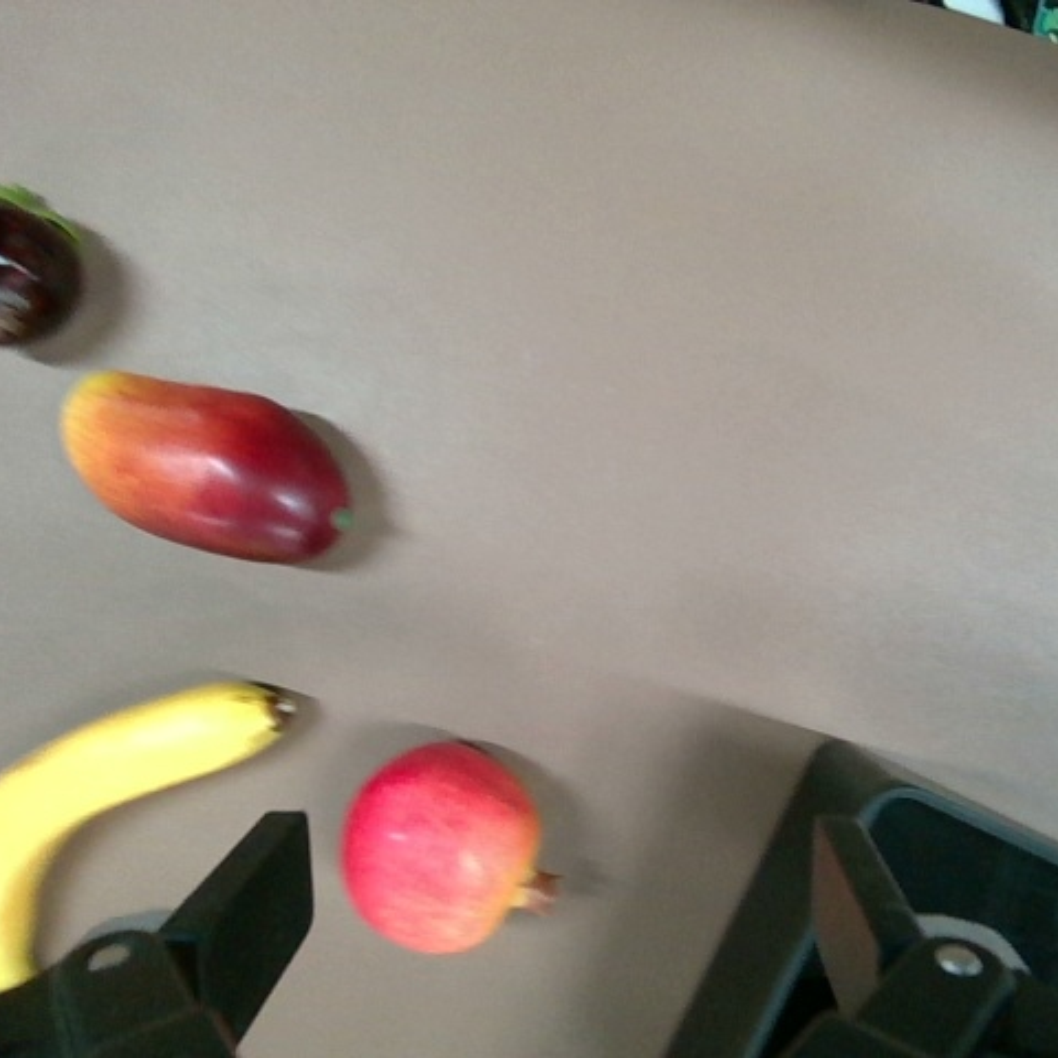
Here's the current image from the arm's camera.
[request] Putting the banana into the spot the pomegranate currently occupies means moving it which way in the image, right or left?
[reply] Right.
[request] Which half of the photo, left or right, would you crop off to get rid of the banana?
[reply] Left.
